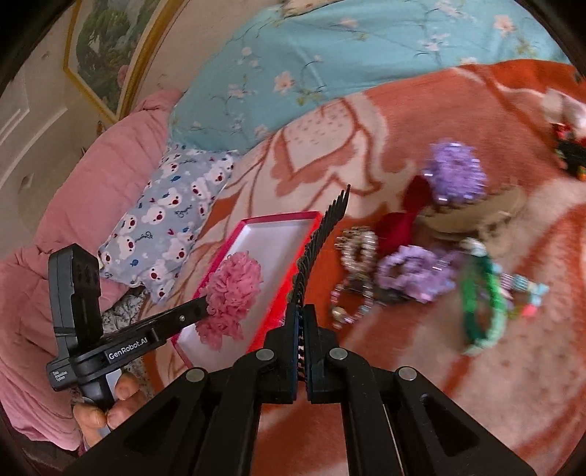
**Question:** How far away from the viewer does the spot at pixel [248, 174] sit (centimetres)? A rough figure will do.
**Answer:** 63 centimetres.

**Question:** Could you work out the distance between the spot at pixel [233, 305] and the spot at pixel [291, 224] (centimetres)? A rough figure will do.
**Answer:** 21 centimetres.

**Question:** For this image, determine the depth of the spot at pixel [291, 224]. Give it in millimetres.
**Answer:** 373 millimetres.

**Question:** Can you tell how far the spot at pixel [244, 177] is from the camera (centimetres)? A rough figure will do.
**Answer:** 63 centimetres.

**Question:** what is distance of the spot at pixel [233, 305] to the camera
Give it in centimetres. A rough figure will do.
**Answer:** 19 centimetres.

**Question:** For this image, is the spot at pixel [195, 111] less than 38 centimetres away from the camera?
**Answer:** No.

